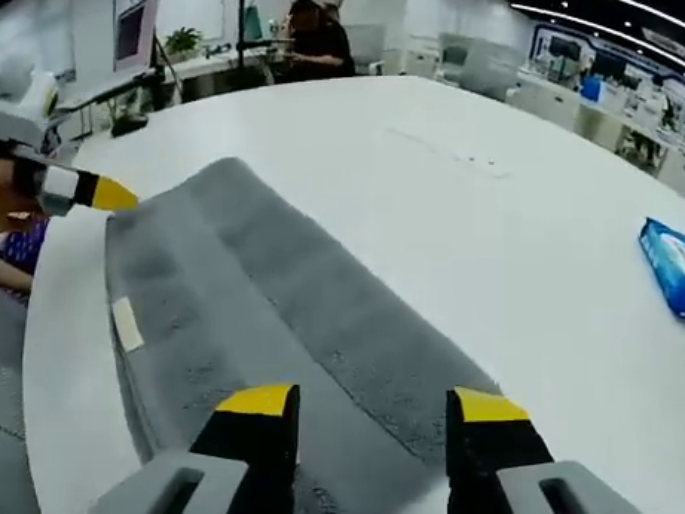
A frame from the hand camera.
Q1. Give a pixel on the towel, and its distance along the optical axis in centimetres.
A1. (x=278, y=306), 20.1 cm

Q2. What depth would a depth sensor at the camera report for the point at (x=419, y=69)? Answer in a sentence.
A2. In camera coordinates, the point at (x=419, y=69) has a depth of 270.3 cm.

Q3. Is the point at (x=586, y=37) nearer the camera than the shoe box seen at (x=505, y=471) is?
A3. I can't spot any shoe box.

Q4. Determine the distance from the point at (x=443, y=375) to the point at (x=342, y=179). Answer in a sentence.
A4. distance from the point at (x=443, y=375) to the point at (x=342, y=179) is roughly 25.6 cm

